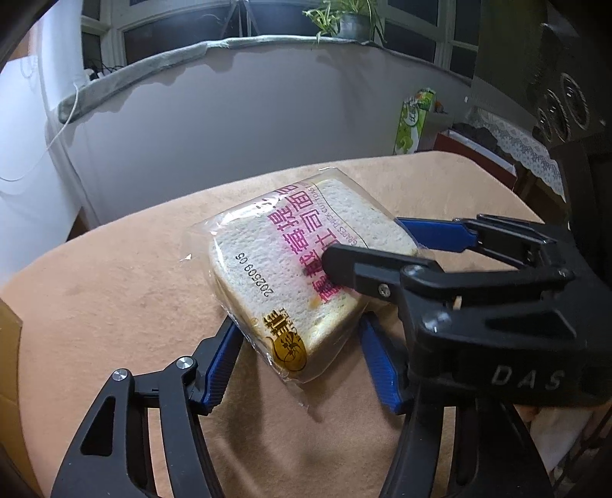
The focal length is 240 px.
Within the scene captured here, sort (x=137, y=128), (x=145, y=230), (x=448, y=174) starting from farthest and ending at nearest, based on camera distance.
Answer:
(x=137, y=128) > (x=448, y=174) > (x=145, y=230)

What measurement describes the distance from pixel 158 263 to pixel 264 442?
0.14 m

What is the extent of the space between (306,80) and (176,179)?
1.486 feet

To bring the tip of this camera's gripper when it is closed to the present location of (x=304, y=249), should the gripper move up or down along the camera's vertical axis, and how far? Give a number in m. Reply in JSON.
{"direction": "up", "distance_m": 0.037}

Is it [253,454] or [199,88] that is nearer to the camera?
[253,454]

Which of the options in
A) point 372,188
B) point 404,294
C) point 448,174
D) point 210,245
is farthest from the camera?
point 448,174

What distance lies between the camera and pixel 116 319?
0.13 metres

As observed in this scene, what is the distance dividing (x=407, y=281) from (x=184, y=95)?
2.027 ft

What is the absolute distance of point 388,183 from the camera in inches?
9.37

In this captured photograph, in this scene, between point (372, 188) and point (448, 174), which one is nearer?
point (372, 188)

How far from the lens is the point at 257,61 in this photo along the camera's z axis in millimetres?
432

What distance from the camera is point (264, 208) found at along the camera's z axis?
11.5 cm

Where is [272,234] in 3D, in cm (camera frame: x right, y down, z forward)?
(-1.2, -1.0, 10.8)

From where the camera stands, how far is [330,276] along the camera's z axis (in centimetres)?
10.3

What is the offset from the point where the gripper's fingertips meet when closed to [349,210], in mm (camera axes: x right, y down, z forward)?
(29, -61, 1)

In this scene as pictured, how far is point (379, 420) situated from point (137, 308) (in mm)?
166

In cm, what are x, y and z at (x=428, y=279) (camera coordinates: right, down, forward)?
(3.9, 0.7, 6.3)

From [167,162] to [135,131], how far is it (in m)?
0.13

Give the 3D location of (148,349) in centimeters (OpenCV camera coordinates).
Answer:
(-9.3, 5.8, 11.6)

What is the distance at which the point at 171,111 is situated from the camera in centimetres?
43.6

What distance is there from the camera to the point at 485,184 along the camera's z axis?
0.835 ft

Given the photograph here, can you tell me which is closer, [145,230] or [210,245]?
[210,245]

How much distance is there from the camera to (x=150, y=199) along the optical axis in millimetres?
567

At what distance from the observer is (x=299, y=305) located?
0.304 feet

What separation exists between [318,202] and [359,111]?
0.70 metres

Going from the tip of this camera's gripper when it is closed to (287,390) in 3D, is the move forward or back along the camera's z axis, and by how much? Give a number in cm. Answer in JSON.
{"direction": "back", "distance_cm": 2.3}

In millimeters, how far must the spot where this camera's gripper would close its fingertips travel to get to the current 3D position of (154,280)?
110
